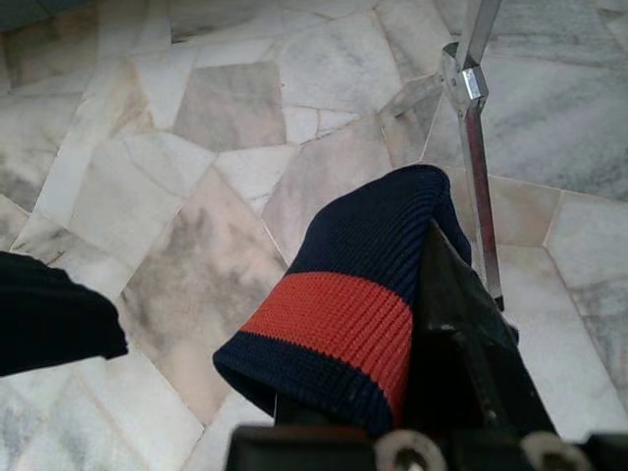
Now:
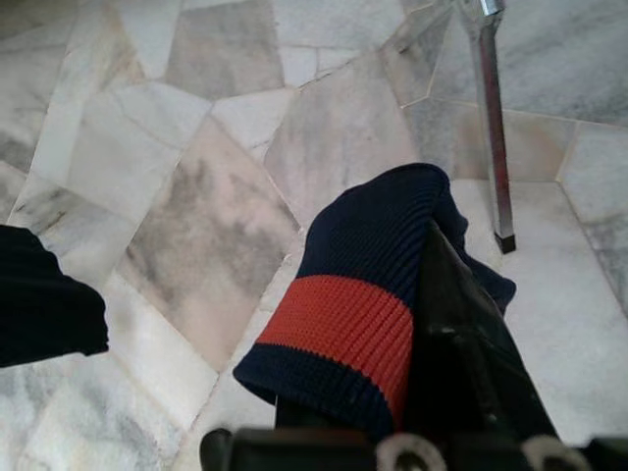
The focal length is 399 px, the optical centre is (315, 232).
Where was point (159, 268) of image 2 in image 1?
[152, 313]
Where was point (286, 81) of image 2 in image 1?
[287, 138]
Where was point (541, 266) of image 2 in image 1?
[529, 330]
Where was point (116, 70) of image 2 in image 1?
[127, 119]
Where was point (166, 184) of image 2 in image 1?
[166, 230]
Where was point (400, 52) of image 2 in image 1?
[396, 117]
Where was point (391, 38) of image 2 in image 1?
[388, 104]
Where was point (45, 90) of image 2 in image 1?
[57, 134]
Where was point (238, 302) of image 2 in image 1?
hidden
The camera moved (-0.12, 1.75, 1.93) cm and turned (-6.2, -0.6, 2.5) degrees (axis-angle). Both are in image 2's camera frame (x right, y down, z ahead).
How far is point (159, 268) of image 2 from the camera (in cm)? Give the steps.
Same point in image 1: (152, 313)
Lens distortion: small
With the camera's turn undone = (152, 313) rotated by (6.2, 0.6, -2.5) degrees = (162, 275)
Disparity in y = 275 - 268 = 7 px, too small to triangulate
Depth ~ 78.0 cm
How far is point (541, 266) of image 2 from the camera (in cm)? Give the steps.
Same point in image 1: (529, 330)
Lens distortion: small
With the camera's turn undone = (529, 330) rotated by (6.2, 0.6, -2.5) degrees = (533, 276)
Disparity in y = 276 - 266 = 10 px
Pixels from centre = 276 - 232 = 44 px
Depth = (focal length * move down - pixels from centre * move ahead) / disparity = (399 * 1.75 - 44 * 1.93) / 10 = (698.25 - 84.92) / 10 = 613.33 / 10 = 61.3 cm
